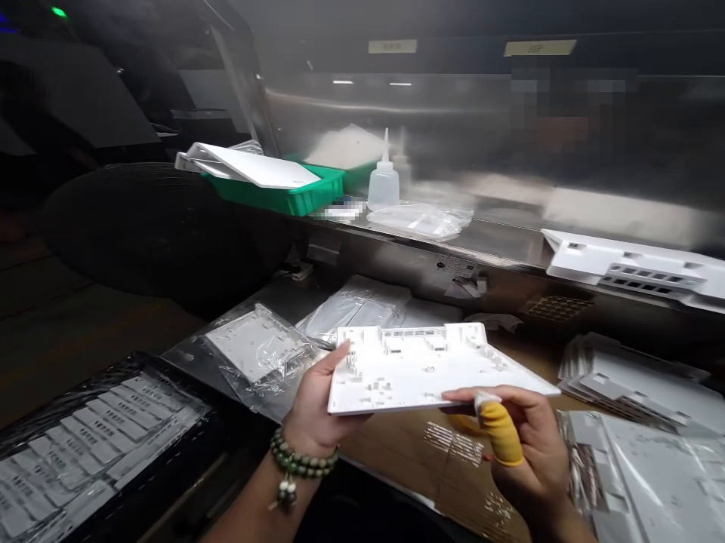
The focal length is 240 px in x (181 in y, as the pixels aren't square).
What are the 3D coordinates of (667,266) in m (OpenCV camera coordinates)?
(0.382, -0.009, 0.261)

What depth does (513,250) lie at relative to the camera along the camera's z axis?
41.7cm

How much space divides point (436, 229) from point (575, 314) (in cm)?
47.5

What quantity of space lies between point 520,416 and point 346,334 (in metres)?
0.23

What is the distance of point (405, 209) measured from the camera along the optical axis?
1.577 ft

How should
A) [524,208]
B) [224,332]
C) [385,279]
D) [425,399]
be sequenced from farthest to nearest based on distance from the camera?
[385,279] → [224,332] → [524,208] → [425,399]

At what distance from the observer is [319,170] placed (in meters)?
0.55

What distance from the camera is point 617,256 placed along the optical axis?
0.911ft

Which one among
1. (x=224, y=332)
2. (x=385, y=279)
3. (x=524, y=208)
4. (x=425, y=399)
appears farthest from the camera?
(x=385, y=279)

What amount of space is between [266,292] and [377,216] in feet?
2.01

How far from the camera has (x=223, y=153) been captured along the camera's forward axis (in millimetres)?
394

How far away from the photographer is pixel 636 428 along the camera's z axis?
35.9cm

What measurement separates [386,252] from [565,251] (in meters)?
0.62

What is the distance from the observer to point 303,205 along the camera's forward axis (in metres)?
0.48

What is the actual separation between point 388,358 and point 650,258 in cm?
37.6

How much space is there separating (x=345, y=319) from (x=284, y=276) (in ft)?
1.15

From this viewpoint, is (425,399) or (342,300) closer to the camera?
(425,399)

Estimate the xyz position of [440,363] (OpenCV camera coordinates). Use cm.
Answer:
(9.8, 15.3, 28.6)

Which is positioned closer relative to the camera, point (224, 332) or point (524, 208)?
point (524, 208)

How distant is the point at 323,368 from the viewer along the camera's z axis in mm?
266

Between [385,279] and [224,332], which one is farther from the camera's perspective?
[385,279]

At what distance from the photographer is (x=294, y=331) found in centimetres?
62.8

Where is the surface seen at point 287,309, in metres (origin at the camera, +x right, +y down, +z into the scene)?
(-0.276, 0.189, 0.912)
